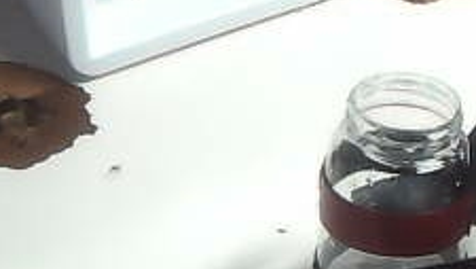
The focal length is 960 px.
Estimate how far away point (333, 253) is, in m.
0.396
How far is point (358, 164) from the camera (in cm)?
38.1
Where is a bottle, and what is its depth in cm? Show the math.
Location: (396, 202)
Edge pixels: (320, 185), (468, 185)
Apparent span = 468 - 320 = 148 px
True span ~ 6.0 cm
Depth = focal length * true span / apparent span = 960 * 6.0 / 148 = 38.9 cm
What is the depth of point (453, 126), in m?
0.382
